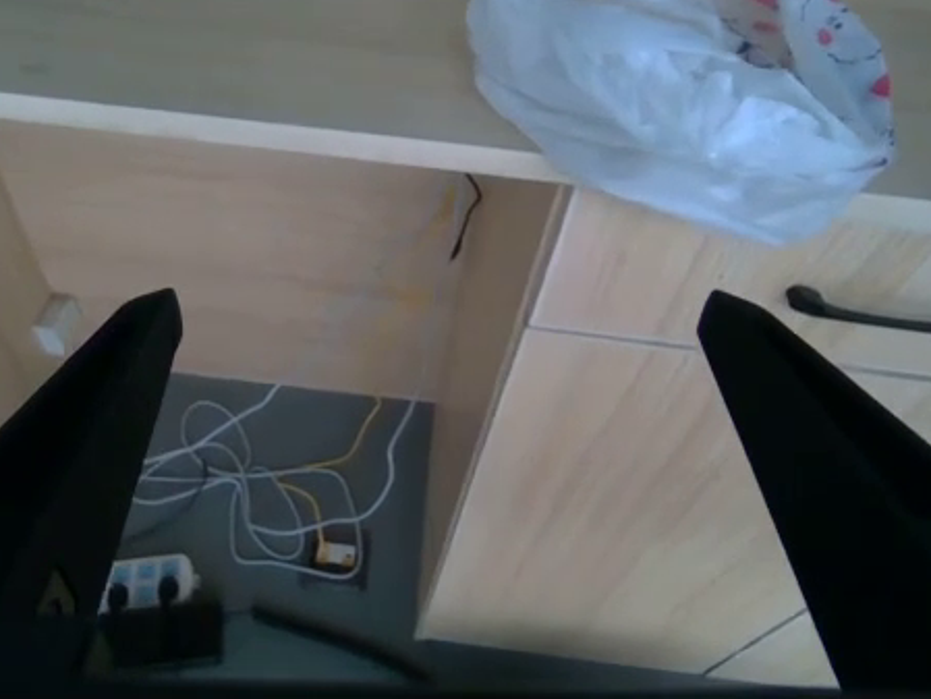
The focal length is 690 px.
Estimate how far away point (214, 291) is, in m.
1.195
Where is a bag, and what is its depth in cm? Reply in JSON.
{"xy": [687, 77], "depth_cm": 32.0}
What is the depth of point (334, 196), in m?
1.014
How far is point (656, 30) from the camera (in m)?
0.323
